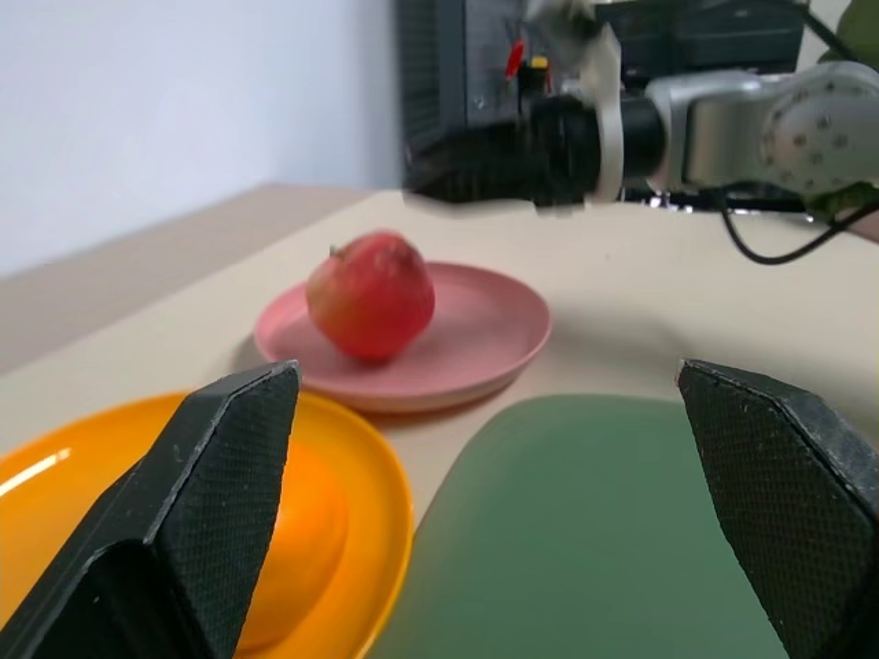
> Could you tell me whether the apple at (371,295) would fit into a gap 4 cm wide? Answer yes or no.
No.
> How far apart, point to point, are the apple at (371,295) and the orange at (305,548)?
I'd say 0.151 m.
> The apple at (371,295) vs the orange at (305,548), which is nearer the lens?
The orange is nearer.
